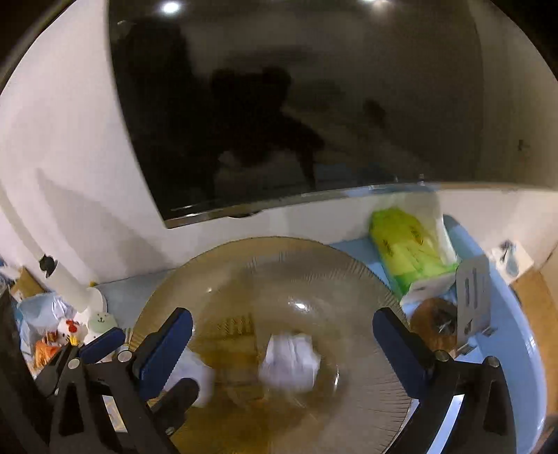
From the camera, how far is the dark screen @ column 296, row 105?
about 4.2 inches
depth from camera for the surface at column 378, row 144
about 5.1 inches
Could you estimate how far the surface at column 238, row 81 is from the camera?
about 3.6 inches
